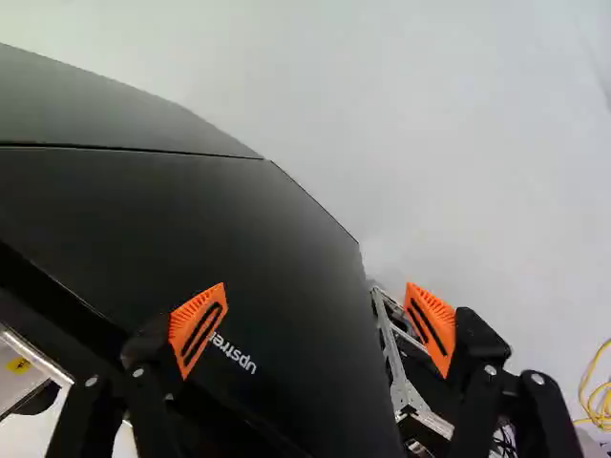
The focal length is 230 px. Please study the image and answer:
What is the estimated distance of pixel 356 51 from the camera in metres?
0.72

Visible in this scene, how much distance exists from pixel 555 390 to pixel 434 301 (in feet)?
0.22

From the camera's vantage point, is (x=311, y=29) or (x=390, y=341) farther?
(x=311, y=29)

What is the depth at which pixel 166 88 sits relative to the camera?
818mm

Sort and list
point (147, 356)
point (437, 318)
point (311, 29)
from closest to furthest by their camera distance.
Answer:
1. point (147, 356)
2. point (437, 318)
3. point (311, 29)

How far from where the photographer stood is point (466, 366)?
11.1cm

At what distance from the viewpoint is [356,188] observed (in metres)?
0.86

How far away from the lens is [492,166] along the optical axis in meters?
0.79

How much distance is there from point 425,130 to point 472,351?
2.781ft

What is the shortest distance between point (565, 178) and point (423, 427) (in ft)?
3.10

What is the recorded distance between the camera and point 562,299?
0.90m

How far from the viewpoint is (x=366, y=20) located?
696 mm

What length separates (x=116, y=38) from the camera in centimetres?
77.7

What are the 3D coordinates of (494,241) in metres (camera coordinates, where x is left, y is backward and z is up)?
(-0.689, -0.866, -0.008)

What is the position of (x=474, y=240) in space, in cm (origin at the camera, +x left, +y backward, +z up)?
(-62.0, -87.3, -0.5)

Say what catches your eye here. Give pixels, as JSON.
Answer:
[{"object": "yellow wire", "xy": [596, 409]}]

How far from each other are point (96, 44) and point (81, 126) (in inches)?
36.61
